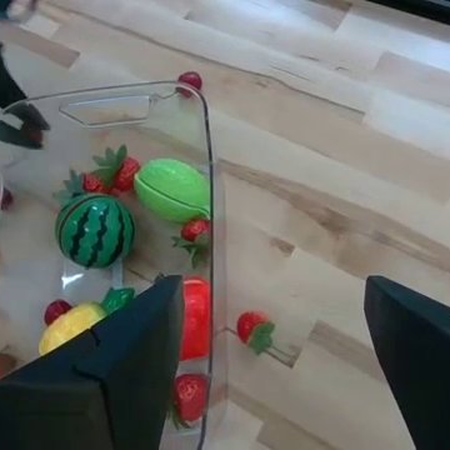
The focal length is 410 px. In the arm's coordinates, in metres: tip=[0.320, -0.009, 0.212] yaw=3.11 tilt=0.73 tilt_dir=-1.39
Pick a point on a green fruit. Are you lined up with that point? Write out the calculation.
Green fruit: pixel (171, 188)
Spot straight below the gripper: (314, 343)
Gap right in the image ≈ -0.107 m
Gap up in the image ≈ 0.121 m
Image right, in the arm's axes = (cos(yaw), sin(yaw)) = (cos(3.11), sin(3.11)) = (-1.000, 0.032)
Image up, in the arm's axes = (-sin(yaw), cos(yaw)) = (-0.032, -1.000)
Move = gap right * image right + gap up * image up = -0.107 * (-1.000, 0.032) + 0.121 * (-0.032, -1.000) = (0.103, -0.124) m
New position = tip + move = (0.320, -0.009) + (0.103, -0.124) = (0.423, -0.133) m
Distance to move = sqrt(0.103^2 + (-0.124)^2) = 0.161 m
Lined up (within 0.02 m)? 0.161 >= 0.02, so no
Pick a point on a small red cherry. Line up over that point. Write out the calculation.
Small red cherry: pixel (58, 306)
Spot straight below the gripper: (314, 343)
Gap right in the image ≈ -0.209 m
Gap up in the image ≈ 0.029 m
Image right, in the arm's axes = (cos(yaw), sin(yaw)) = (cos(3.11), sin(3.11)) = (-1.000, 0.032)
Image up, in the arm's axes = (-sin(yaw), cos(yaw)) = (-0.032, -1.000)
Move = gap right * image right + gap up * image up = -0.209 * (-1.000, 0.032) + 0.029 * (-0.032, -1.000) = (0.208, -0.036) m
New position = tip + move = (0.320, -0.009) + (0.208, -0.036) = (0.528, -0.045) m
Distance to move = sqrt(0.208^2 + (-0.036)^2) = 0.211 m
Already lined up (within 0.02 m)? 0.211 >= 0.02, so no
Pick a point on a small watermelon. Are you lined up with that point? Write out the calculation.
Small watermelon: pixel (94, 225)
Spot straight below the gripper: (314, 343)
Gap right in the image ≈ -0.163 m
Gap up in the image ≈ 0.087 m
Image right, in the arm's axes = (cos(yaw), sin(yaw)) = (cos(3.11), sin(3.11)) = (-1.000, 0.032)
Image up, in the arm's axes = (-sin(yaw), cos(yaw)) = (-0.032, -1.000)
Move = gap right * image right + gap up * image up = -0.163 * (-1.000, 0.032) + 0.087 * (-0.032, -1.000) = (0.160, -0.092) m
New position = tip + move = (0.320, -0.009) + (0.160, -0.092) = (0.480, -0.101) m
Distance to move = sqrt(0.160^2 + (-0.092)^2) = 0.185 m
Lined up (within 0.02 m)? 0.185 >= 0.02, so no
